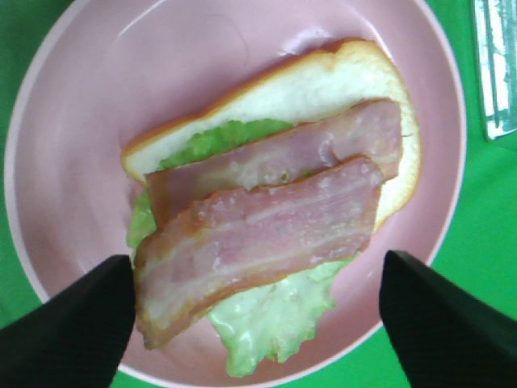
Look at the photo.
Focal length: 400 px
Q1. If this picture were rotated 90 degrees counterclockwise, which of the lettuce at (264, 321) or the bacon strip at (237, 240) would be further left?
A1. The bacon strip.

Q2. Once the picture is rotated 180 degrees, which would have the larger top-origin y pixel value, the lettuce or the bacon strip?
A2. The bacon strip.

